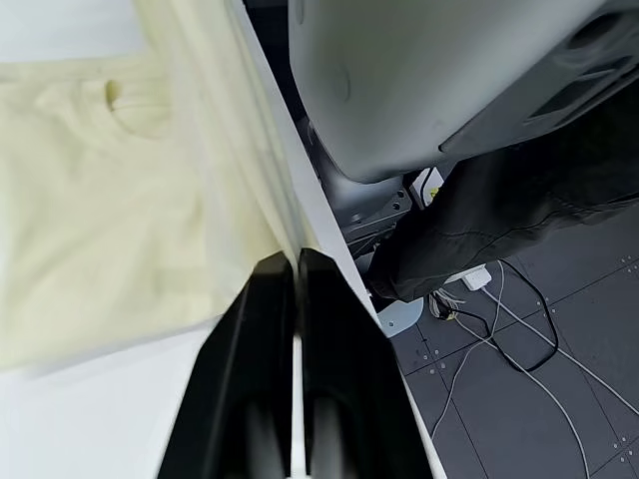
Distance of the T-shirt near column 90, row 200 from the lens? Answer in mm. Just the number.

204

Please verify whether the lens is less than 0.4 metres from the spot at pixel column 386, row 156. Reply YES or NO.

YES

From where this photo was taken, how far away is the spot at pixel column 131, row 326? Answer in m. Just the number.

0.182

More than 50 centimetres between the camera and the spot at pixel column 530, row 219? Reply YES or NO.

NO

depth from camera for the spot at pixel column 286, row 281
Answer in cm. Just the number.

7.5

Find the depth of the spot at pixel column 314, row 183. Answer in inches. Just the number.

9.8

